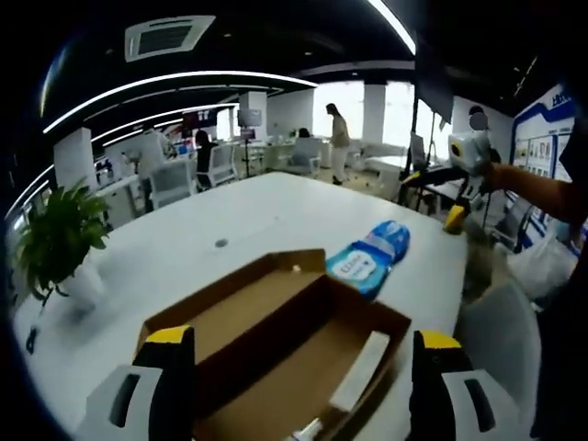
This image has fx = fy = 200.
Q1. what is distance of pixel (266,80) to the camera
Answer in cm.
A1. 383cm

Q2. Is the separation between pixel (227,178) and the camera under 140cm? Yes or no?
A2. no

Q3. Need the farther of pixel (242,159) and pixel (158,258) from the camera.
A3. pixel (242,159)

